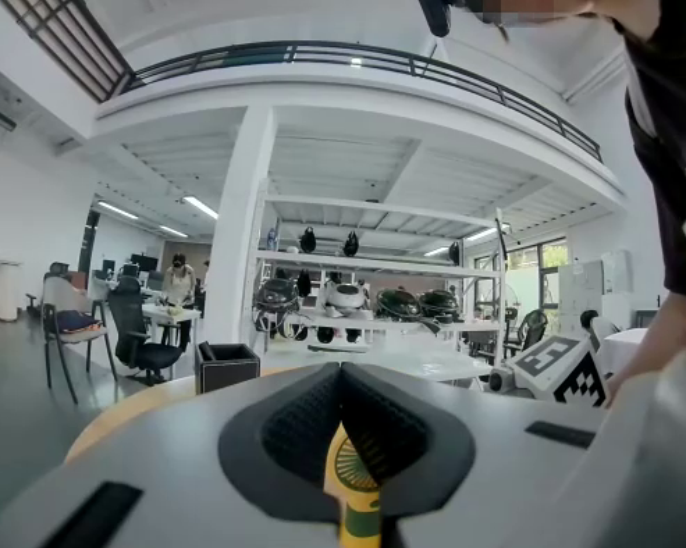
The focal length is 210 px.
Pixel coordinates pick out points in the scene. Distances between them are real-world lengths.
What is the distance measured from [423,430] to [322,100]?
194.2 centimetres

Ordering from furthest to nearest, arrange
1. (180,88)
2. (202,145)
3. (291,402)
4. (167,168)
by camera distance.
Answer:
(167,168), (202,145), (180,88), (291,402)

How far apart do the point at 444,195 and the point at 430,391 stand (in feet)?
12.09

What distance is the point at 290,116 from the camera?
4.753ft

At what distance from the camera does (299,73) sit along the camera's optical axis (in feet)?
4.17

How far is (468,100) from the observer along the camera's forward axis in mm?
1386

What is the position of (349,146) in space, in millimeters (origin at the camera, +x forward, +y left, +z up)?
(2175, -87, 1468)

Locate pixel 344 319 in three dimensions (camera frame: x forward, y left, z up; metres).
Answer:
(1.474, -0.010, -0.320)

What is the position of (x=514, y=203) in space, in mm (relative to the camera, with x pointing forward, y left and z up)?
(2716, -2735, 1071)

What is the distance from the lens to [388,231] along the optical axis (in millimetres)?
2078

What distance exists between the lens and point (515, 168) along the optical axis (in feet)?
7.01

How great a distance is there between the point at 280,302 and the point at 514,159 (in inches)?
103.04

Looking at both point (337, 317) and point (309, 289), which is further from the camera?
point (309, 289)

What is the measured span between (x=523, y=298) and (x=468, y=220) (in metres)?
4.76

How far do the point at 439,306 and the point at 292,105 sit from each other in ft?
6.55

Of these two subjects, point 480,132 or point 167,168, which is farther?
point 167,168

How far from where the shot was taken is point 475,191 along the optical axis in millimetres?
2866

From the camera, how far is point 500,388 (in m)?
0.18

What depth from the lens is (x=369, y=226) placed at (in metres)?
2.03

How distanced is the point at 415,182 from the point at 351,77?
72.50 inches

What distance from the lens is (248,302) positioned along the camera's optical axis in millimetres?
1351

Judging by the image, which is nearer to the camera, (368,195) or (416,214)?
(416,214)

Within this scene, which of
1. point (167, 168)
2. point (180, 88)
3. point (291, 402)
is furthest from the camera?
point (167, 168)
